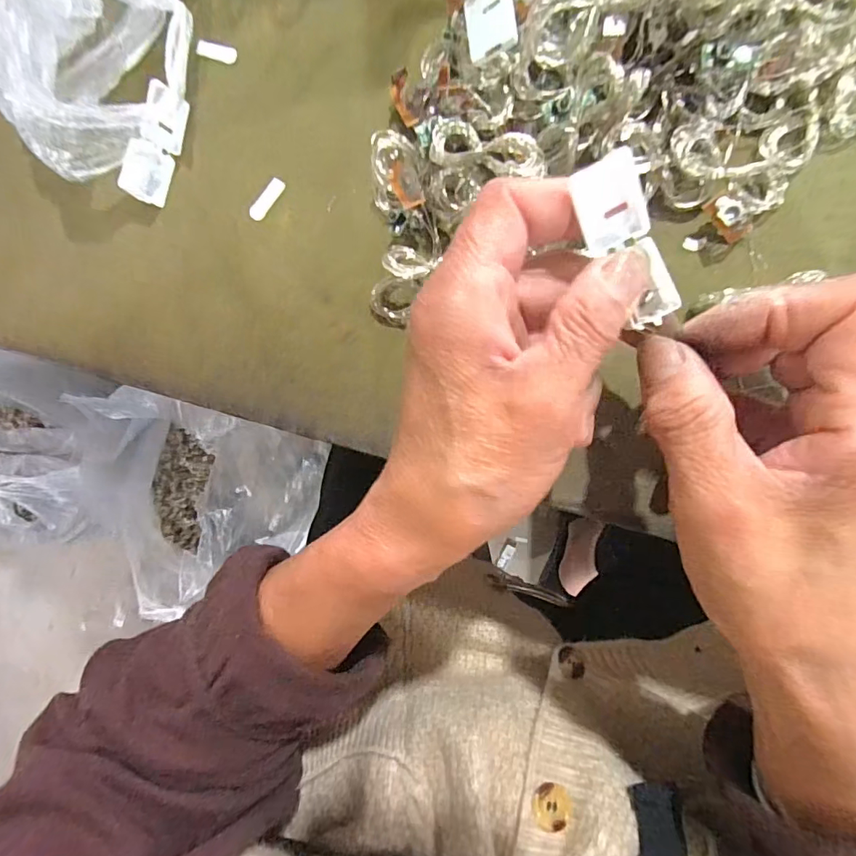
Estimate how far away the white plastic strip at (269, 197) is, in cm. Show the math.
Edges: (281, 180), (251, 219)
True span ≈ 2.5 cm
Span in the image = √((281 − 251)² + (219 − 180)²) = 49 px
Focal length ≈ 480 px
Distance from the camera = focal length × true span ÷ span in the image = 480 × 2.5 ÷ 49 = 24.5 cm
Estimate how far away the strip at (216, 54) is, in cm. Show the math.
Edges: (195, 47), (237, 58)
True span ≈ 2.2 cm
Span in the image = √((237 − 195)² + (58 − 47)²) = 43 px
Distance from the camera = focal length × true span ÷ span in the image = 480 × 2.2 ÷ 43 = 24.6 cm
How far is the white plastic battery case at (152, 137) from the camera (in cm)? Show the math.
Edges: (172, 88), (137, 200)
True span ≈ 5.9 cm
Span in the image = √((172 − 137)² + (200 − 88)²) = 117 px
Distance from the camera = focal length × true span ÷ span in the image = 480 × 5.9 ÷ 117 = 24.2 cm
